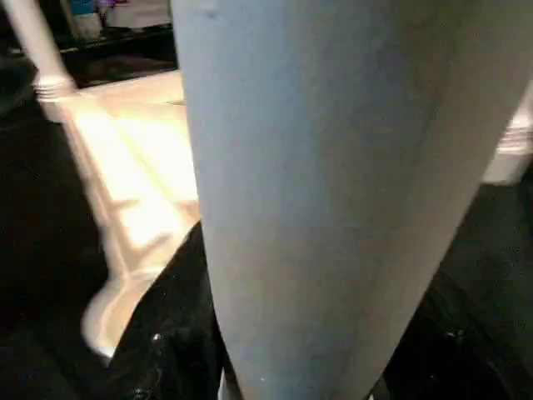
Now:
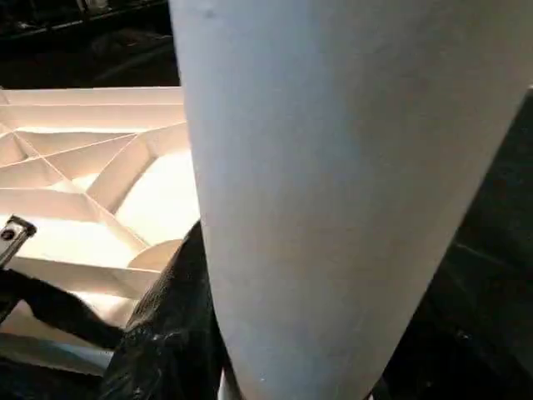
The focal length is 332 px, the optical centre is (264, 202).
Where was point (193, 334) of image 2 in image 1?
on the gripper
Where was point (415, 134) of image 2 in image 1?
out of view
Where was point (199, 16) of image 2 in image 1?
on the gripper
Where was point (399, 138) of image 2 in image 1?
out of view
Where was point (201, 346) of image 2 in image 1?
on the gripper
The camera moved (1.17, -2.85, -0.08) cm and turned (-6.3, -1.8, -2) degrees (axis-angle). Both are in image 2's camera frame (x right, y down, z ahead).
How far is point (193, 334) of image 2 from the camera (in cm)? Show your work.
In image 1: it moves with the camera, so can't triangulate
Depth ≈ 6.3 cm
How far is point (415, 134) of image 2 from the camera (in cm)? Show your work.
In image 1: out of view, so can't triangulate
Depth ≈ 4.2 cm
